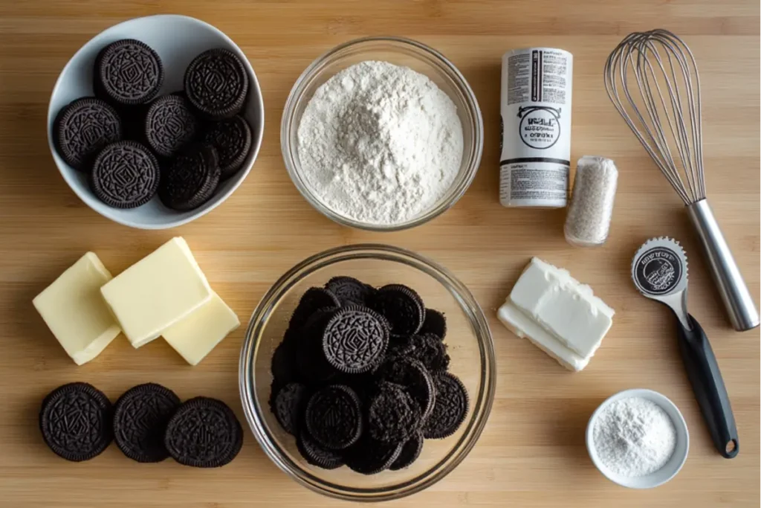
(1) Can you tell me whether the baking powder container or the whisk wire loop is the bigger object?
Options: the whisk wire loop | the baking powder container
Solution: the whisk wire loop
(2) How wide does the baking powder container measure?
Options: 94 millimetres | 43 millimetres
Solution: 43 millimetres
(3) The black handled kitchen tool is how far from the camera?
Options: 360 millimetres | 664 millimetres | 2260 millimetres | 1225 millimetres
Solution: 664 millimetres
